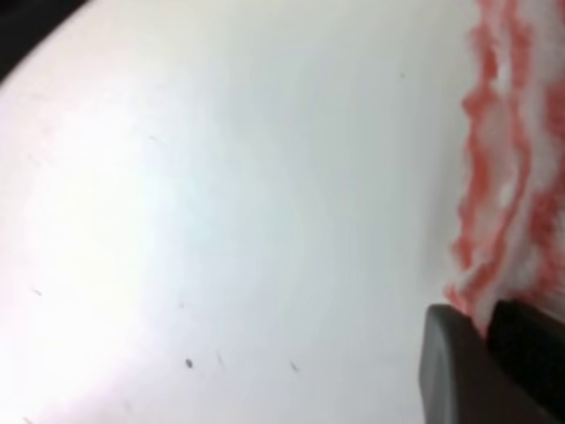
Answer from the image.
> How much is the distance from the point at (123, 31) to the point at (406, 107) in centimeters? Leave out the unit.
10.2
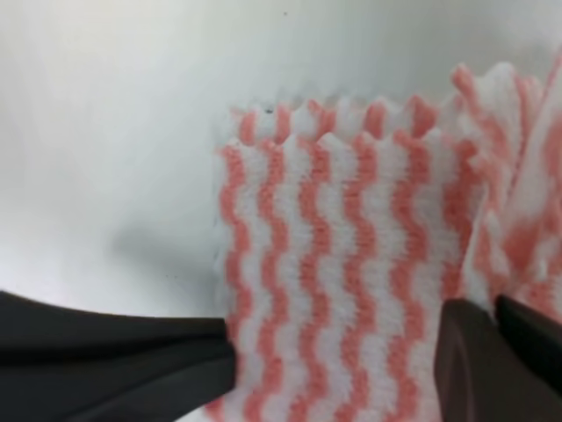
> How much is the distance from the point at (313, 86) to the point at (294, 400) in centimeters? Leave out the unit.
9.7
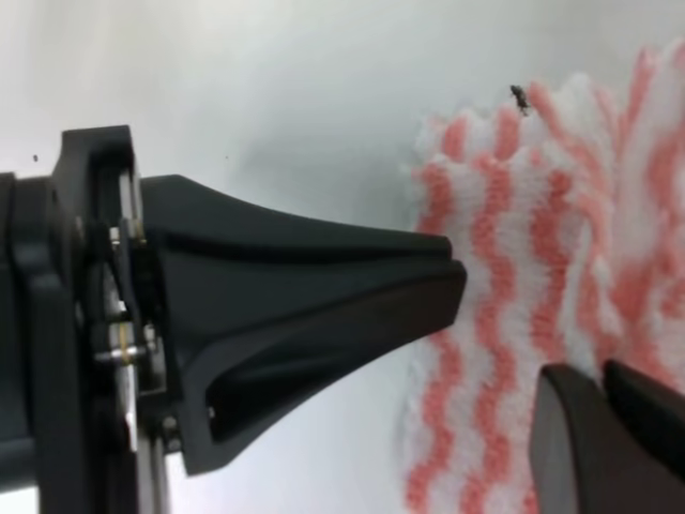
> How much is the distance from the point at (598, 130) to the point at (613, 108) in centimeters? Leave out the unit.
0.5
